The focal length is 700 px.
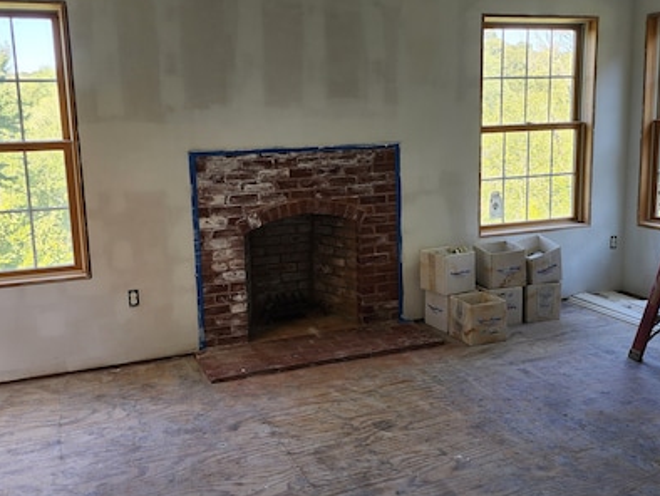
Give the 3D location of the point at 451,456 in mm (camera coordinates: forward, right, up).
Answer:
(3518, 613, -1050)

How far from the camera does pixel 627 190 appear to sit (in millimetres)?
6181

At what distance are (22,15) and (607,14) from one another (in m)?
4.53

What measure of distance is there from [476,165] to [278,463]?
124 inches

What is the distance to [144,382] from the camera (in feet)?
15.0

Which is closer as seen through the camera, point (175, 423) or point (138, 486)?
point (138, 486)

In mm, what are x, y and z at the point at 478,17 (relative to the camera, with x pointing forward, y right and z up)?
(5422, 1166, 1811)

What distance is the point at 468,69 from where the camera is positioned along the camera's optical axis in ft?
18.0

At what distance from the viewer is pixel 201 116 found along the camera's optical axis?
189 inches

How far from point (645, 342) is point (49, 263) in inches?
159

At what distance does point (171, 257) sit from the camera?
16.0 ft

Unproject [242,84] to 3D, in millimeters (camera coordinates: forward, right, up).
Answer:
(4859, -612, 1141)

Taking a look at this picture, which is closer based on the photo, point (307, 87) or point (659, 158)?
point (307, 87)

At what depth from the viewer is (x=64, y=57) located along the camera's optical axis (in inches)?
176

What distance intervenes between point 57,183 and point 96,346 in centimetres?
113

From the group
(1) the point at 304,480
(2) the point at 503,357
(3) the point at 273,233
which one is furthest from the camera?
(3) the point at 273,233

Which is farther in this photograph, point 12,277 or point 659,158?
point 659,158

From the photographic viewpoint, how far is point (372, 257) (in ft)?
18.0

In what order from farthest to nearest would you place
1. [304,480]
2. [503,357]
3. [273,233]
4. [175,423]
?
[273,233] → [503,357] → [175,423] → [304,480]

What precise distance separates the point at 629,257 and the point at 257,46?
3.83 metres

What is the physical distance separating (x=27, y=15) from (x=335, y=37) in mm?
2054

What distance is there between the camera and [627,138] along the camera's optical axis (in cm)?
609

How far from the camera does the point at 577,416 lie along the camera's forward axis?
3.90m
